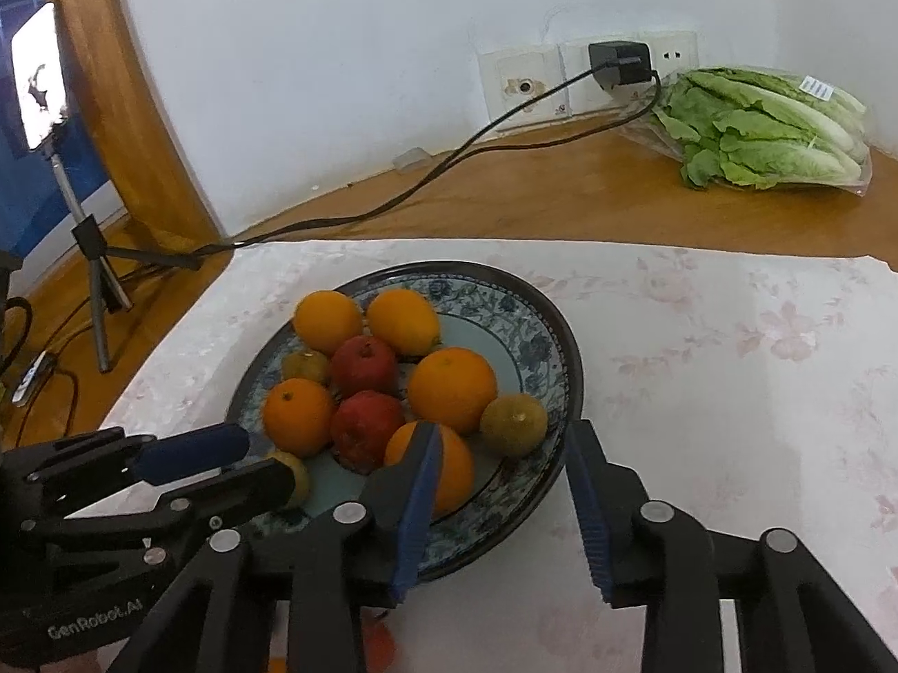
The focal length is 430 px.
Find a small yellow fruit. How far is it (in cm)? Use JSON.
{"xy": [514, 421], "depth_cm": 14.8}
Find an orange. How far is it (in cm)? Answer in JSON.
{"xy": [327, 318], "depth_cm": 19.8}
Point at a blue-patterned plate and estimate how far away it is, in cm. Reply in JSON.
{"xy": [492, 312], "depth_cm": 21.3}
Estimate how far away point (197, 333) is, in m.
0.268
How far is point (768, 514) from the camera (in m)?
0.124
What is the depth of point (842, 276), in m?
0.194
